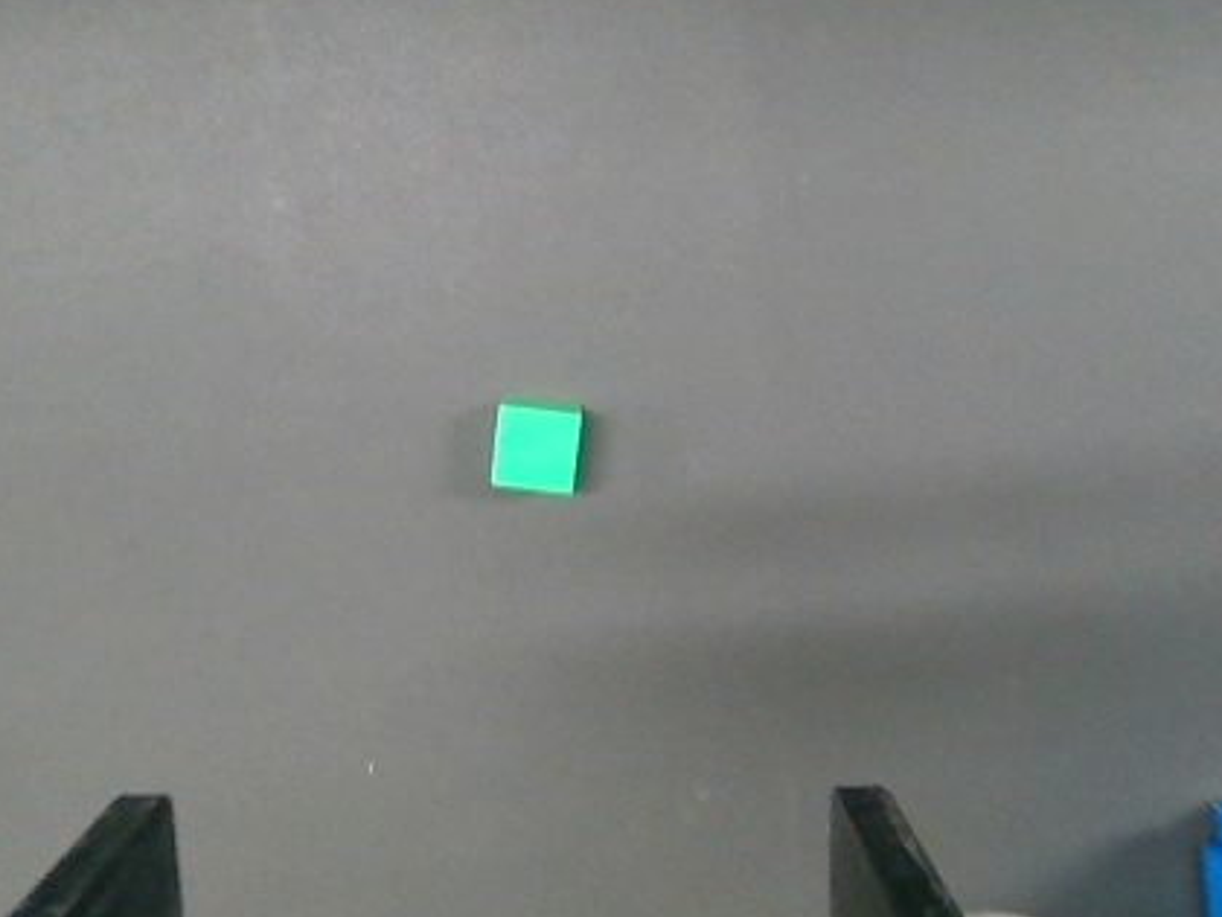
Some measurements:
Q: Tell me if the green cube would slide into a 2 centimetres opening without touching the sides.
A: No
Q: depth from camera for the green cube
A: It's about 49.1 centimetres away.
